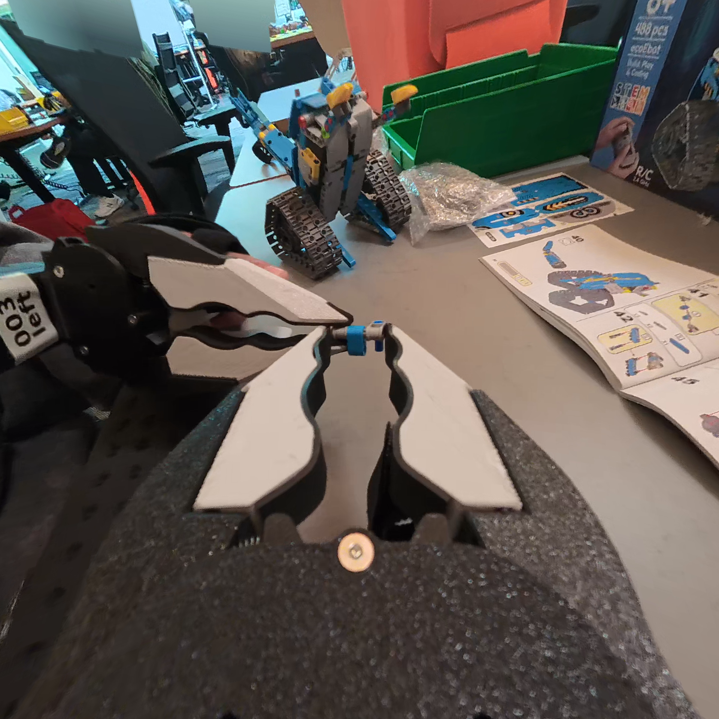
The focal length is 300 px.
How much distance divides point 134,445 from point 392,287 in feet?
0.867

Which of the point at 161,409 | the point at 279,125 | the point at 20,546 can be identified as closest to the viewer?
the point at 161,409

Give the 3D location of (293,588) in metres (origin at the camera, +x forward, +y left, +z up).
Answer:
(0.047, 0.010, -0.036)

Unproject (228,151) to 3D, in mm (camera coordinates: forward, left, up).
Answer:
(1294, 560, 894)

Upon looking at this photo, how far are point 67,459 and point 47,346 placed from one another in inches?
10.01

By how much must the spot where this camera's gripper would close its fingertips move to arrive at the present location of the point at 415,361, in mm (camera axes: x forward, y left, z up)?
(-46, -21, -16)

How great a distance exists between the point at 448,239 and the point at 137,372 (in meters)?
0.339

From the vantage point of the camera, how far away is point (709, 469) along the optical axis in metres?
0.170

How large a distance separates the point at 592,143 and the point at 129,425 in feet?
2.190

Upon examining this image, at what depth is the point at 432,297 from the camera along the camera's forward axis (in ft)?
0.993

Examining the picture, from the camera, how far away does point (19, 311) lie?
0.146 metres

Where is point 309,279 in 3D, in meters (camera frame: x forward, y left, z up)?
(0.357, 0.059, 0.094)

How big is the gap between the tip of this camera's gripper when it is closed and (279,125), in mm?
1111

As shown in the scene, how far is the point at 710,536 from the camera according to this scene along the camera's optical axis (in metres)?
0.152

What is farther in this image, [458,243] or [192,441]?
[458,243]

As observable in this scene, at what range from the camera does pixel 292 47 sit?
228.5cm

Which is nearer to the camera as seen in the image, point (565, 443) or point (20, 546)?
point (565, 443)

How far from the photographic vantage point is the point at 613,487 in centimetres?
17.2

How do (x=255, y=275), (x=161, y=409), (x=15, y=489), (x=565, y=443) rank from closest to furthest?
1. (x=255, y=275)
2. (x=565, y=443)
3. (x=161, y=409)
4. (x=15, y=489)

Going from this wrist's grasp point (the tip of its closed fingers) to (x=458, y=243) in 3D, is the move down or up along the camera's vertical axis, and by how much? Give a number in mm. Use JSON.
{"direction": "up", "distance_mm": 120}

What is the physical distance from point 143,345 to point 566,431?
0.855ft

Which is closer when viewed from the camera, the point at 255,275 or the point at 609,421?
the point at 255,275

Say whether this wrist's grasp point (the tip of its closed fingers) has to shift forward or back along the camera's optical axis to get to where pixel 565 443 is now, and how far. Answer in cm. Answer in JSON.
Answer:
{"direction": "forward", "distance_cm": 4.0}

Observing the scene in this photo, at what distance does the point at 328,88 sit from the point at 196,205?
36.22 inches

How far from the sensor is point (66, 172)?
11.960 feet

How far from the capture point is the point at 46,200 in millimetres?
2590

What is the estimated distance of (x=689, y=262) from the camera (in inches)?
10.77
